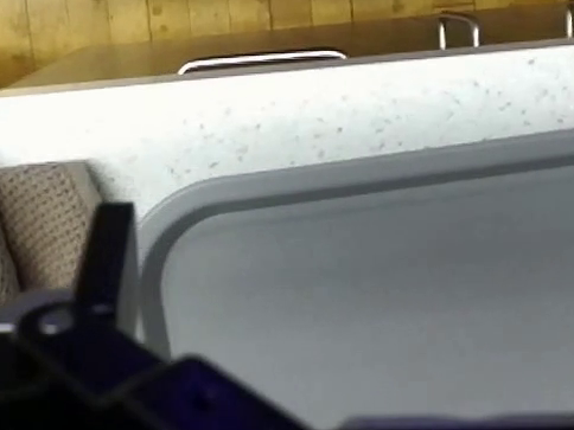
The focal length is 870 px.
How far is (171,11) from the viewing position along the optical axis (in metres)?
1.23

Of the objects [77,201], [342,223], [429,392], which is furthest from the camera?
[429,392]

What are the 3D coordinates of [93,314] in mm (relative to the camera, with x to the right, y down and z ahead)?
(-26, 13, 116)

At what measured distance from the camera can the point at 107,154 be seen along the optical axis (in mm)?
397

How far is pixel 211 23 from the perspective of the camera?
123.6 centimetres

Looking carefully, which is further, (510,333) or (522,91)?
(510,333)

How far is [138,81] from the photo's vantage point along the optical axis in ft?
1.31

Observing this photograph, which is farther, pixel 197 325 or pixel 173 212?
pixel 197 325

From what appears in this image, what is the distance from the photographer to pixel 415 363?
1.413 feet

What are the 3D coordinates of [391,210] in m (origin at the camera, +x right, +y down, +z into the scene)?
(0.048, -0.003, 0.409)

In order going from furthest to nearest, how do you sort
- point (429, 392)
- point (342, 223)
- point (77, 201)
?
1. point (429, 392)
2. point (342, 223)
3. point (77, 201)

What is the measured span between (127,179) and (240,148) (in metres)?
0.06

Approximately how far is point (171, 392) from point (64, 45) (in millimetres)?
1207

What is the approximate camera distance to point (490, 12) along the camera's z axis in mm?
1180

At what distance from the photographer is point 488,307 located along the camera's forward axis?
426 millimetres

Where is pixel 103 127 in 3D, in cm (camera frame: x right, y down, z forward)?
(-8.5, -4.1, 39.4)

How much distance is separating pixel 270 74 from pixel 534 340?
0.18 meters

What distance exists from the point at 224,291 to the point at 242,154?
0.07m

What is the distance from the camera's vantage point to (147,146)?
0.40 m

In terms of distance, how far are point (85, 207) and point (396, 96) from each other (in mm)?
150

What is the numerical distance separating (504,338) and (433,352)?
0.03m

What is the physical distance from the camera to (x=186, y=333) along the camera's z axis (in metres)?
0.42

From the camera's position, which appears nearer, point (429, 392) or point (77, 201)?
point (77, 201)
